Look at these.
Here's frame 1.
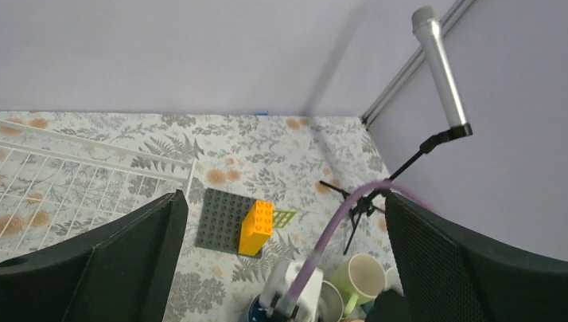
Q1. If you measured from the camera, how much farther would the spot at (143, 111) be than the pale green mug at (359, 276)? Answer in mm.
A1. approx. 119 mm

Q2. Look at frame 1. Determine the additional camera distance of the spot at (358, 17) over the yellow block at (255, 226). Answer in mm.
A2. approx. 157 mm

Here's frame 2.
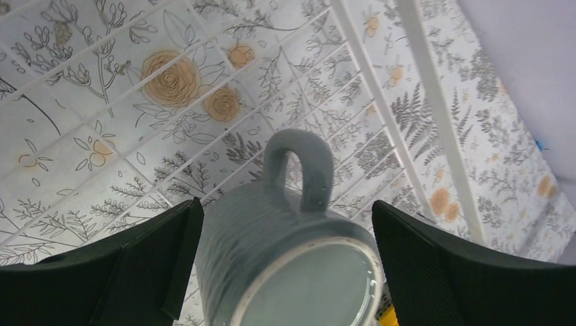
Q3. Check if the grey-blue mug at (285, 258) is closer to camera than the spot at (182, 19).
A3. yep

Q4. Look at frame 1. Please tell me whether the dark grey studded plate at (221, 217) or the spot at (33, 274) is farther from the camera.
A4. the dark grey studded plate at (221, 217)

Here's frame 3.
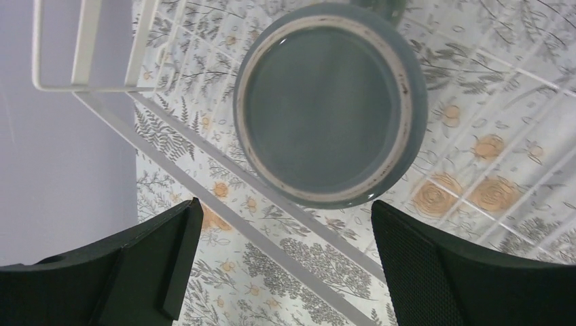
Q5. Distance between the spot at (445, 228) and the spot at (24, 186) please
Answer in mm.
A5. approx. 460 mm

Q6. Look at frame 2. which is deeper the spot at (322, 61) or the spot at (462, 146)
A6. the spot at (462, 146)

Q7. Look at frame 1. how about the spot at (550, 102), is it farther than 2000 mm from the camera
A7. nope

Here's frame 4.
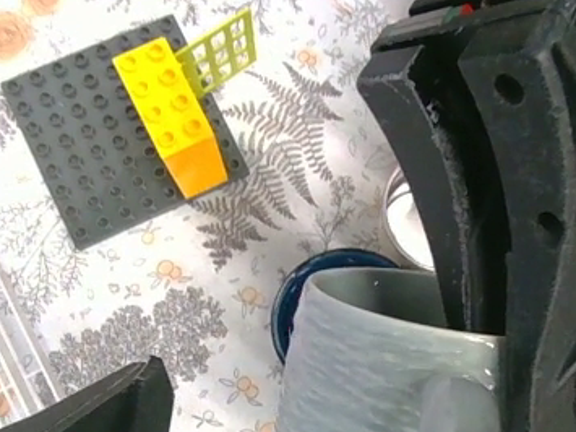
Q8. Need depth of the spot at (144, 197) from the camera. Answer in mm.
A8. approx. 491 mm

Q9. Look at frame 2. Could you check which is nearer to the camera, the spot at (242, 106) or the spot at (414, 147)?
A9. the spot at (242, 106)

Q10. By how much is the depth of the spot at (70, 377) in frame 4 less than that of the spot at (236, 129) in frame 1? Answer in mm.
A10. 369 mm

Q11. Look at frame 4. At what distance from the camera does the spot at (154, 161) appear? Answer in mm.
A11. approx. 503 mm

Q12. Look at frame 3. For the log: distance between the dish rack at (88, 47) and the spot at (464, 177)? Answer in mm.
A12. approx. 338 mm

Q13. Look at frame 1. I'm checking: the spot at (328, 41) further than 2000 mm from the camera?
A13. nope

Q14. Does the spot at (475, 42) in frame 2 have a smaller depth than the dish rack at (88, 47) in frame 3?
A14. nope

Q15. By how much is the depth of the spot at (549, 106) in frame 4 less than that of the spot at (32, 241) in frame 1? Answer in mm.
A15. 405 mm

